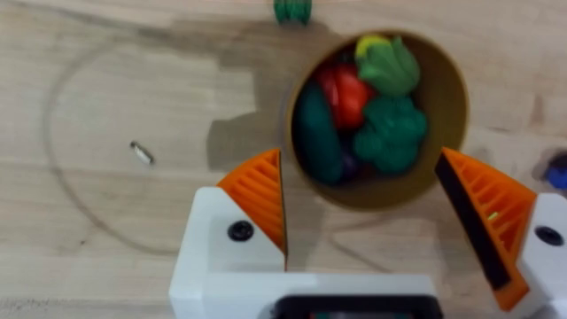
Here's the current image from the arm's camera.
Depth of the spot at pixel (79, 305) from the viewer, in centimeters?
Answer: 31.5cm
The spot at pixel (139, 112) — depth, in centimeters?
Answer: 29.2cm
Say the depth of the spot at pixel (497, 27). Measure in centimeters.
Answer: 33.7cm
